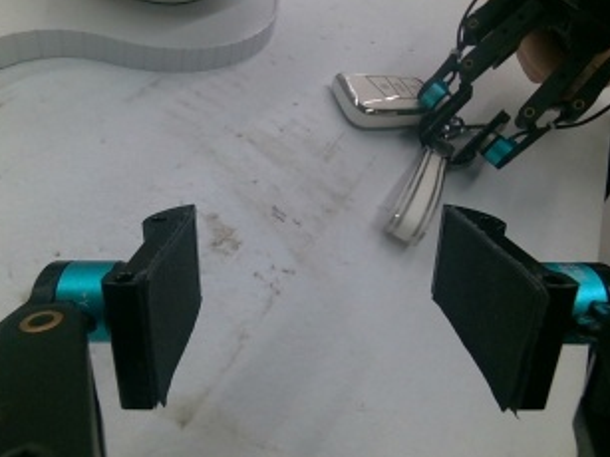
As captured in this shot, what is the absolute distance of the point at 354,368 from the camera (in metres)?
0.175

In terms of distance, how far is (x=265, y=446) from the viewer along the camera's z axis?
148 mm

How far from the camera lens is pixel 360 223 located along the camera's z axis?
0.722ft

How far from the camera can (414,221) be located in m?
0.218

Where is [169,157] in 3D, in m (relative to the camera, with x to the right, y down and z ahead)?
(-0.065, -0.034, 0.205)

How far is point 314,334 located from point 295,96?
149mm

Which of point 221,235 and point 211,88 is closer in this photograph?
point 221,235

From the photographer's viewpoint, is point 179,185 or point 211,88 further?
point 211,88

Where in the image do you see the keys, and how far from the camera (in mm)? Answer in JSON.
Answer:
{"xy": [416, 189], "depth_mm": 234}

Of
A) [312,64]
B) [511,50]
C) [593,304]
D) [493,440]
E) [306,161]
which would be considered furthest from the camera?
[312,64]

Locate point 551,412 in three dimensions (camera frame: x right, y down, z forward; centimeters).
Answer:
(10.8, 8.1, 19.4)

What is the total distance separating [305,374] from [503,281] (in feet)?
0.334

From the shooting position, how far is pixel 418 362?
7.34 inches

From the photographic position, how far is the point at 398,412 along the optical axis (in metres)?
0.171

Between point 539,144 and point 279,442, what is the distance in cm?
28.1

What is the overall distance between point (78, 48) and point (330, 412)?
215 mm

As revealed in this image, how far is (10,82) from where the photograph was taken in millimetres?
199

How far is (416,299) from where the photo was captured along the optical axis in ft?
0.673
